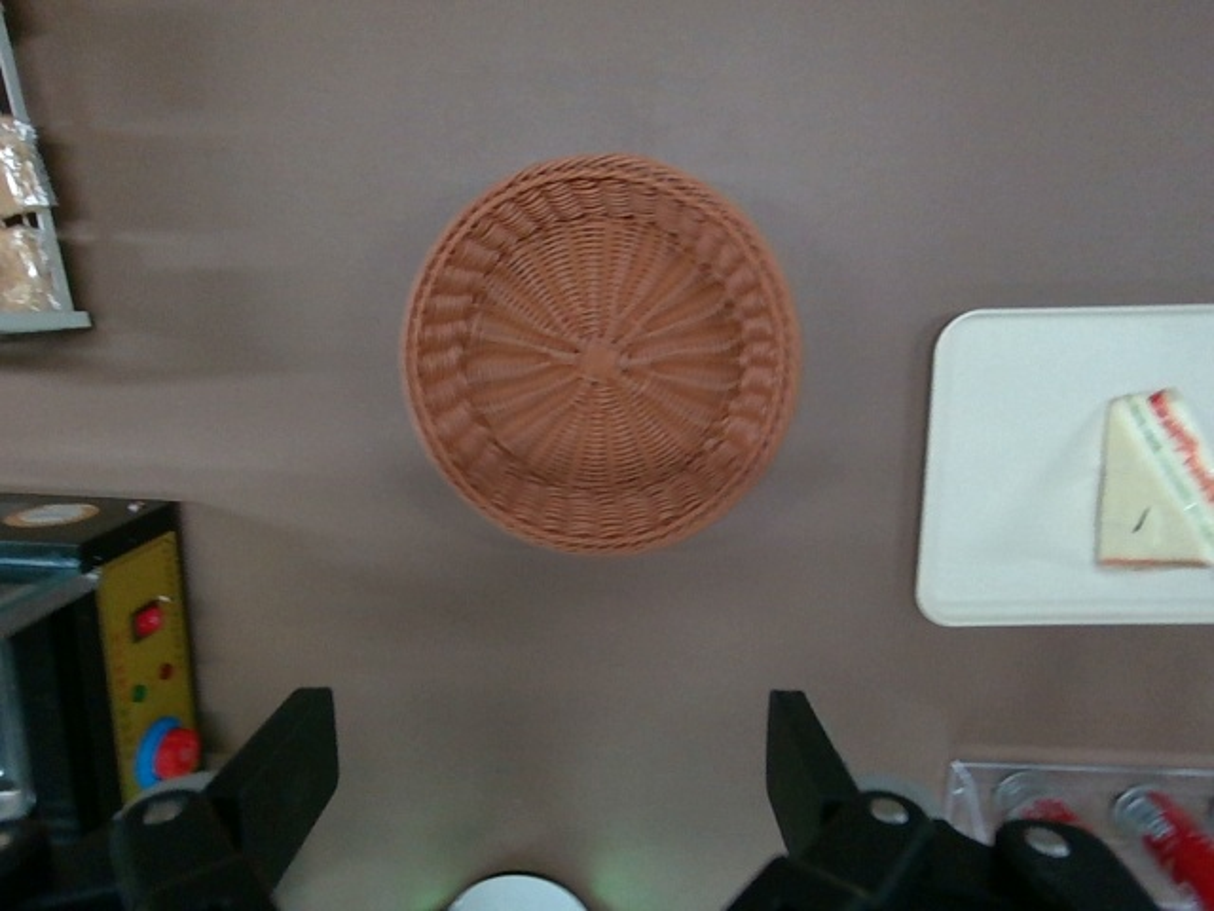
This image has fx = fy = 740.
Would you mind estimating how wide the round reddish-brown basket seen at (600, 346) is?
around 290 millimeters
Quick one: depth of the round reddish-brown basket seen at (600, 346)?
around 582 millimeters
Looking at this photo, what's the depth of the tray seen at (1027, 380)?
around 586 millimeters
